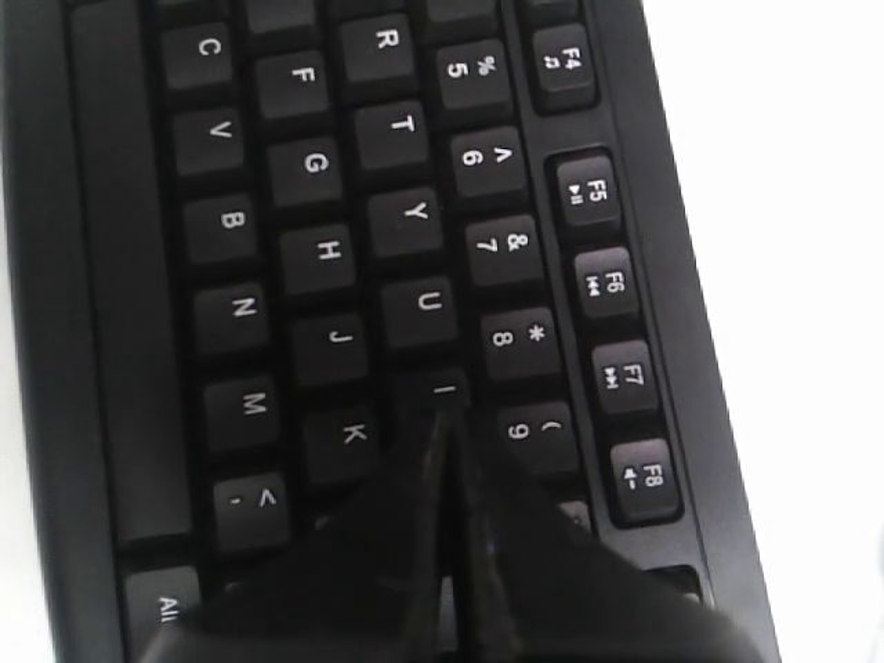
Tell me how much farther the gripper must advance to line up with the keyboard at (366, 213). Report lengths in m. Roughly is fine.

I'd say 0.04 m.

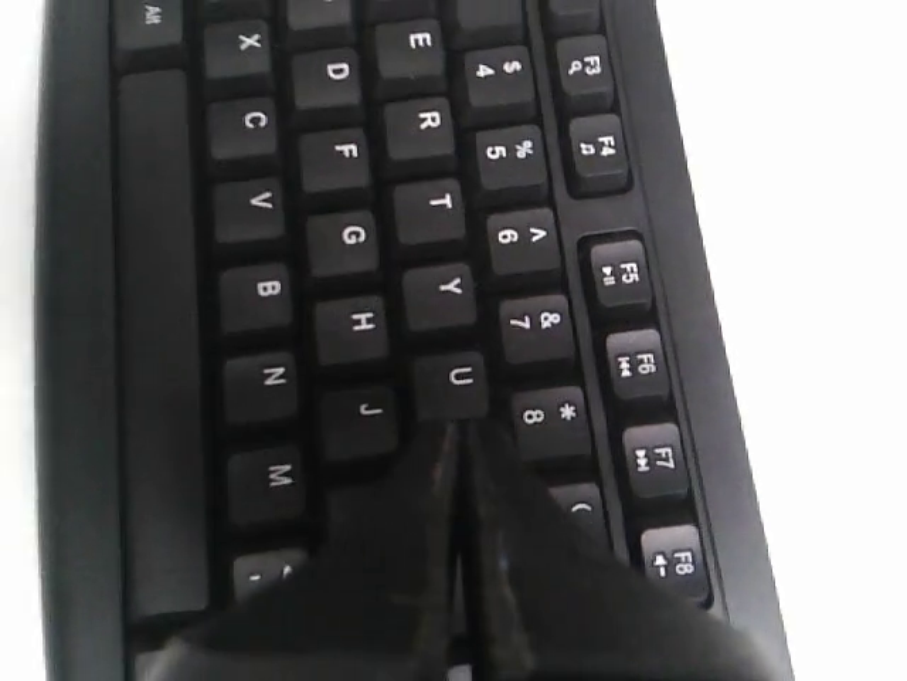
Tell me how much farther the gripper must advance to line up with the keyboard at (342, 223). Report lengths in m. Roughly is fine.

I'd say 0.04 m.

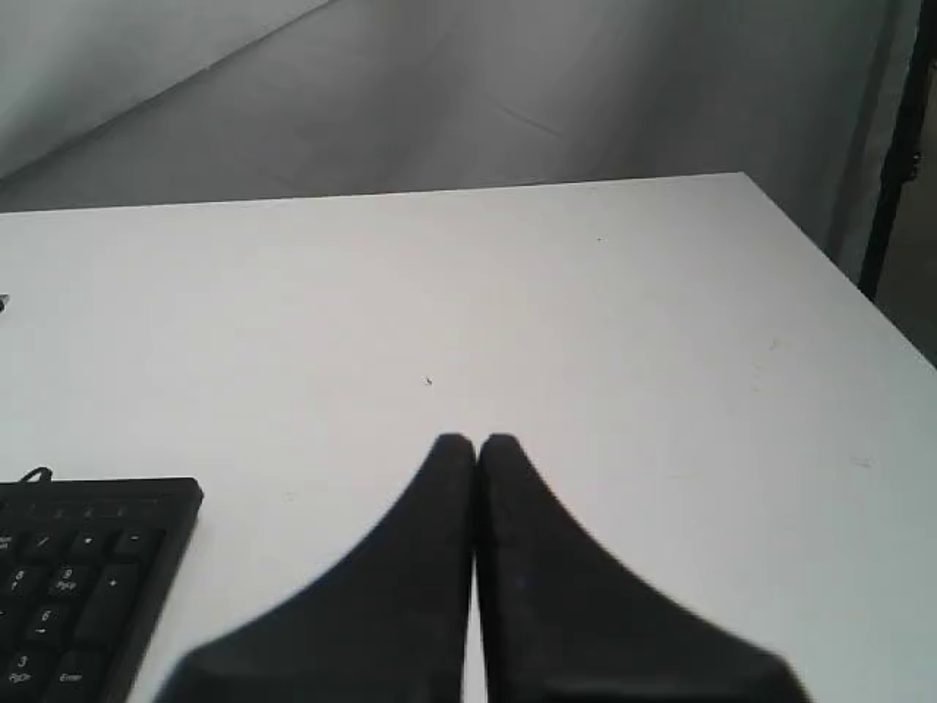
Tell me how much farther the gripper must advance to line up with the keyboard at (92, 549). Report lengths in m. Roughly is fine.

I'd say 0.14 m.

